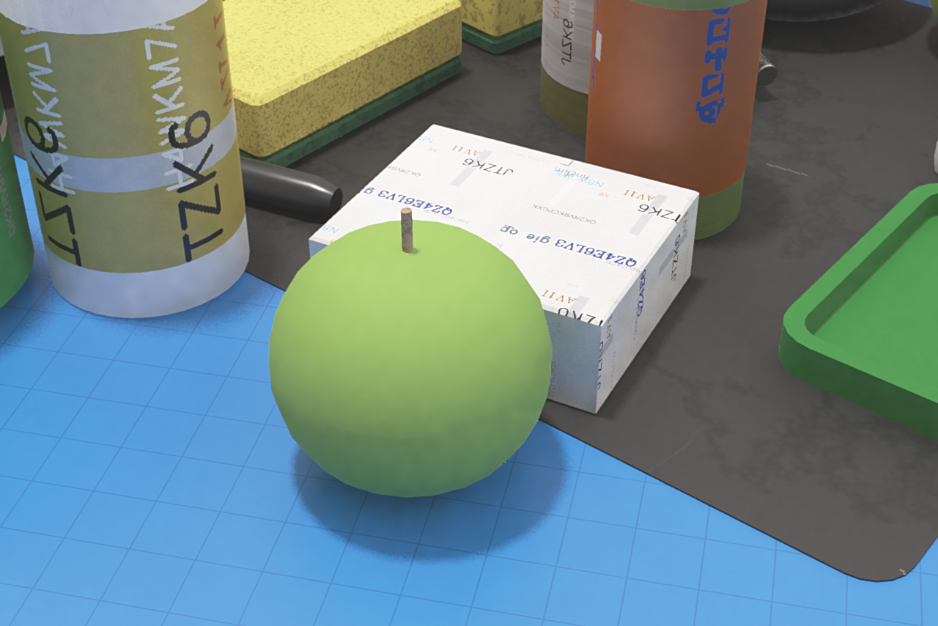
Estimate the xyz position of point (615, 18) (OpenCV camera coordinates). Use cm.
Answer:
(4.0, -8.0, 39.7)

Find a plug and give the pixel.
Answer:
(289, 188)

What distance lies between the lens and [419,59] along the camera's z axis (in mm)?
493

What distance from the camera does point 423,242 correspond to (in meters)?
0.321

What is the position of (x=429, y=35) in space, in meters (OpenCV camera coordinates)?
(-0.013, -0.094, 0.492)

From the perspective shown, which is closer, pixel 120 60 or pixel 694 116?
pixel 120 60

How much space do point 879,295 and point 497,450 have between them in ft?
0.456

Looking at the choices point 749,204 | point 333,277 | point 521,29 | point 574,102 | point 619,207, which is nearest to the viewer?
point 333,277

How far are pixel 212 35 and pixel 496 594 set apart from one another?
0.519 ft

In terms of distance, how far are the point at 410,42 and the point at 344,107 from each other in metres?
0.034

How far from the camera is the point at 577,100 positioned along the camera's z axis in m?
0.475

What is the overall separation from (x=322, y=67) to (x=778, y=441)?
19.2cm

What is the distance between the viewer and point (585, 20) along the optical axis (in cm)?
45.7

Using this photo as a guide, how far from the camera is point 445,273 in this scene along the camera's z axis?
1.029 feet

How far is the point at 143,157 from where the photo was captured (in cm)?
37.0

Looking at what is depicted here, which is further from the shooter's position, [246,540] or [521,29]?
[521,29]

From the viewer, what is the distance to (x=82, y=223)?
38.3 centimetres

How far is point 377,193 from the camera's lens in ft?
1.298
